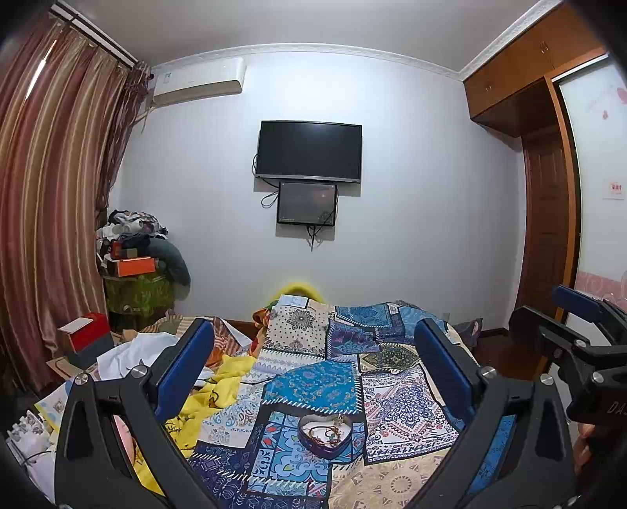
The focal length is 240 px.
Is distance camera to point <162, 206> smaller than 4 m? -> Yep
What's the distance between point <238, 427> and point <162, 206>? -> ~1.85 m
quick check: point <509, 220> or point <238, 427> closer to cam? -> Point <238, 427>
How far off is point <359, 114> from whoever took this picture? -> ~1.63 m
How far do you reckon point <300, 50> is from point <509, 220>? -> ~2.48 m
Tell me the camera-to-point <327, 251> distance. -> ~1.75 m
